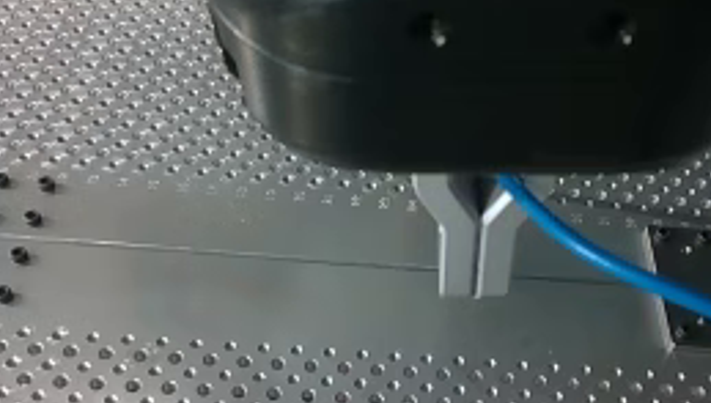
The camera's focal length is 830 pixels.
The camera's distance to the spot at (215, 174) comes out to 0.598 m.
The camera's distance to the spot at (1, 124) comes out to 0.617 m.
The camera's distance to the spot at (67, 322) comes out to 0.514 m.
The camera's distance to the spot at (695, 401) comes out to 0.497 m.
